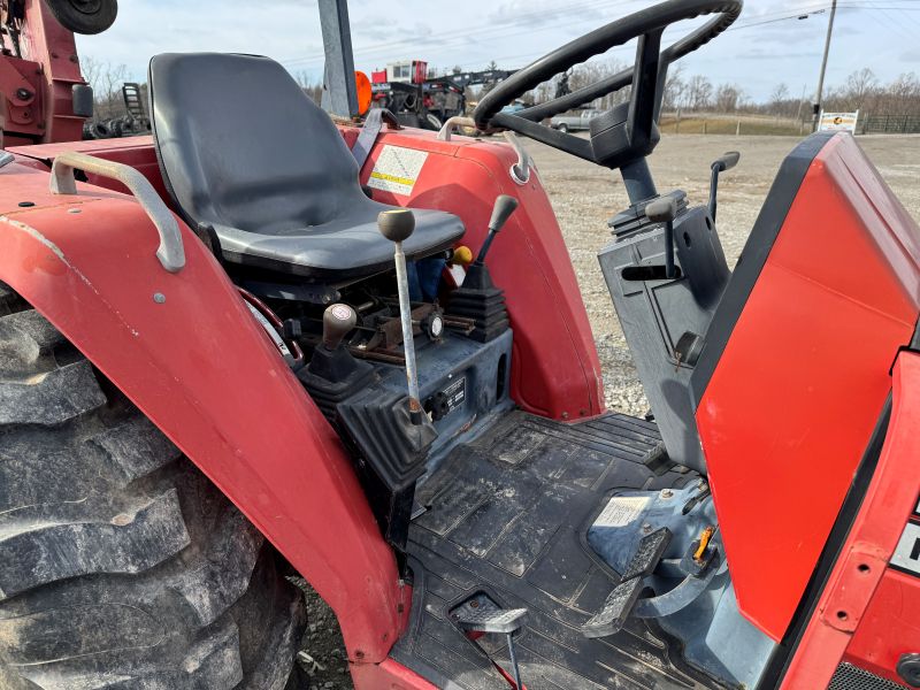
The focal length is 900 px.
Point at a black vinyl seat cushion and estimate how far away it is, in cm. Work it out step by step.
Location: (270, 170)
Opposite edges: (151, 76), (390, 265)
Span in the image = √((390 − 151)² + (265 − 76)²) = 305 px
Actual span ≈ 58.8 cm
Depth = focal length × actual span / span in the image = 900 × 58.8 / 305 = 173.5 cm
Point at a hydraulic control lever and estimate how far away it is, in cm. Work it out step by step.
Location: (400, 234)
Opposite edges: (396, 208), (416, 424)
Span in the image = √((416 − 396)² + (424 − 208)²) = 217 px
Actual span ≈ 28.2 cm
Depth = focal length × actual span / span in the image = 900 × 28.2 / 217 = 117.0 cm
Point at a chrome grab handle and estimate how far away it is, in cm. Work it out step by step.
Location: (136, 188)
Opposite edges: (61, 153), (184, 247)
Span in the image = √((184 − 61)² + (247 − 153)²) = 155 px
Actual span ≈ 19.5 cm
Depth = focal length × actual span / span in the image = 900 × 19.5 / 155 = 113.2 cm
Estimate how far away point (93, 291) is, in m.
1.079
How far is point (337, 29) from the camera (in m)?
2.149
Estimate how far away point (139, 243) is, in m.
1.136
